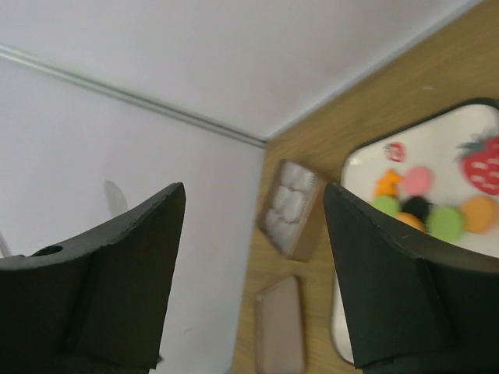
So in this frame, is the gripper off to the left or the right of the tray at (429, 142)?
Left.
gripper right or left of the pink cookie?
Left.
